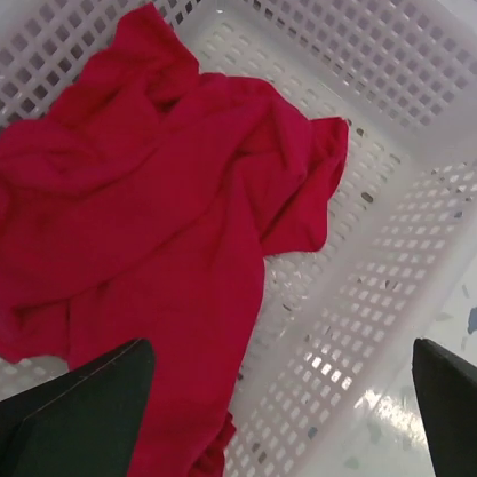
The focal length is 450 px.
<question>which direction does the basket at (444, 102) need to be dragged to reach the crimson cloth at (119, 219), right or left?</question>
<answer>left</answer>
<question>Regarding the picture, is the crimson cloth at (119, 219) down or up from the basket at (444, 102)?</question>
<answer>down</answer>
